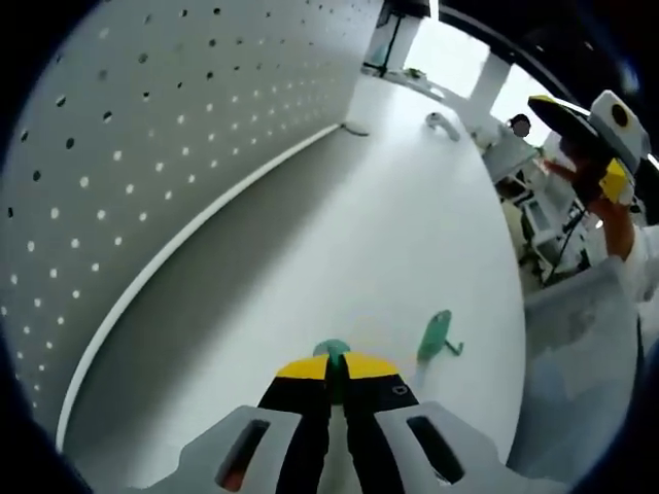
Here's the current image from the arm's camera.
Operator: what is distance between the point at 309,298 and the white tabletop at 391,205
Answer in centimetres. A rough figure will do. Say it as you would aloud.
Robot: Fifteen centimetres
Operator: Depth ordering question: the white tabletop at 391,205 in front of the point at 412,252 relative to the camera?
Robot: No
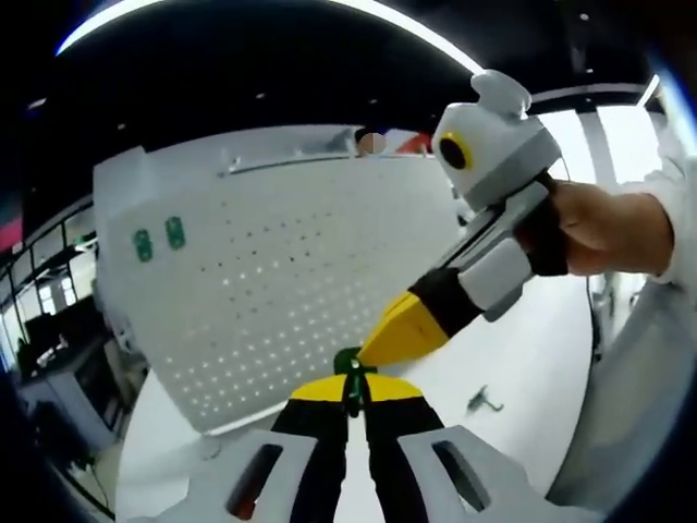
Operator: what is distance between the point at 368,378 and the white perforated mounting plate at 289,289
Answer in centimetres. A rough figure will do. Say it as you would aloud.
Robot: Twenty-five centimetres
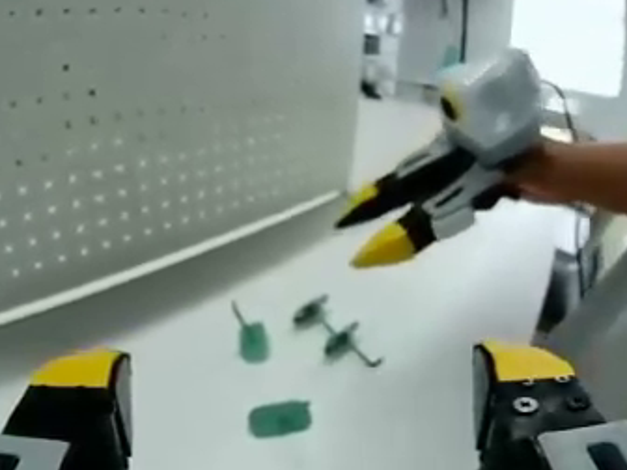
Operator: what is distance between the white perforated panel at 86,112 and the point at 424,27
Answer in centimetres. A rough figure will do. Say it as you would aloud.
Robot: Five hundred thirty-four centimetres
